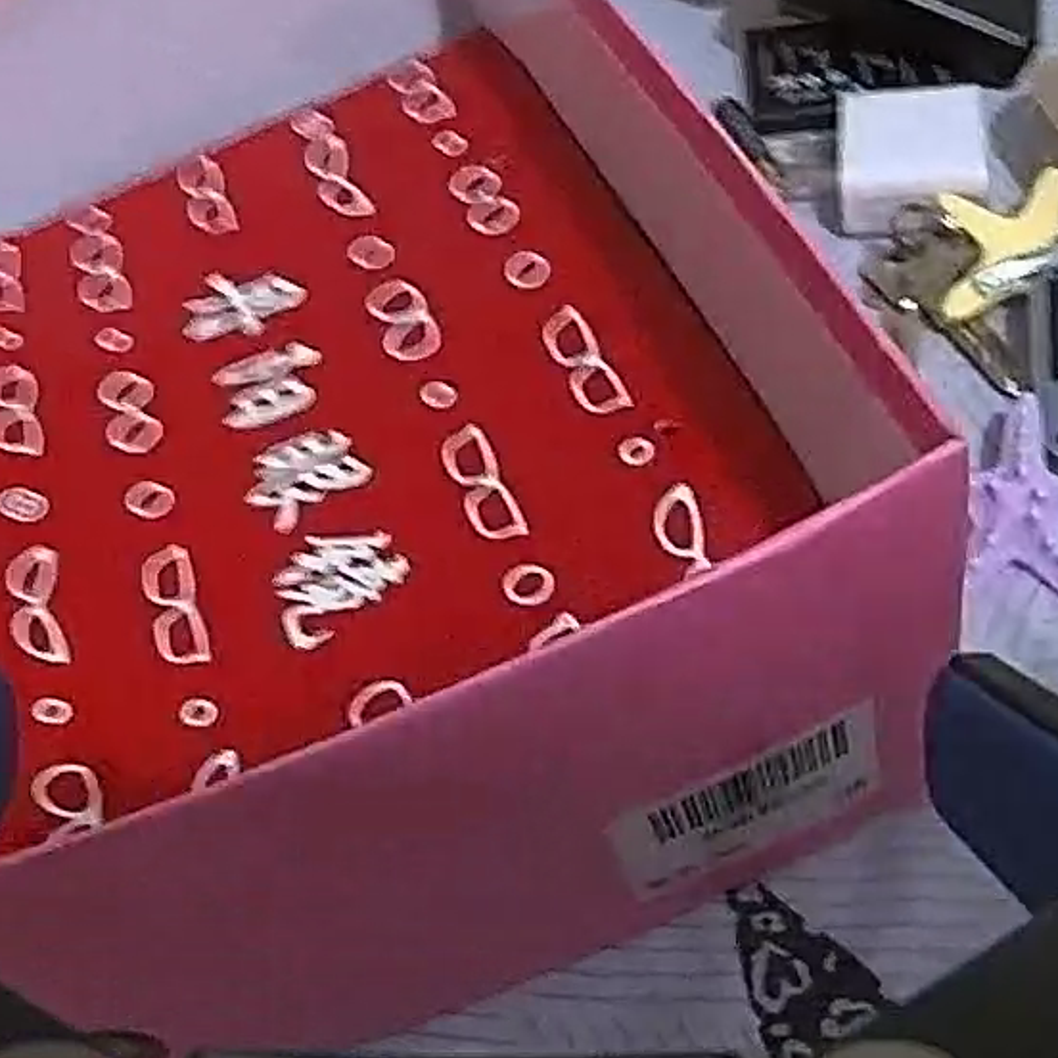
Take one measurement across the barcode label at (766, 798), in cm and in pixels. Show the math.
True size ≈ 5.0 cm
Edge pixels: (623, 866), (875, 748)
Size in the image = √((875 - 623)² + (866 - 748)²) = 278 px
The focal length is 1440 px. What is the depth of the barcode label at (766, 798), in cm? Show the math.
Depth = focal length · true size / size in the image = 1440 · 5.0 / 278 = 25.9 cm
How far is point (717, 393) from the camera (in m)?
0.322
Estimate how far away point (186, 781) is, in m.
0.288
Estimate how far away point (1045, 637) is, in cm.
29.2
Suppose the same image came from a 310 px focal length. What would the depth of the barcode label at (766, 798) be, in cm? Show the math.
Depth = focal length · true size / size in the image = 310 · 5.0 / 278 = 5.6 cm
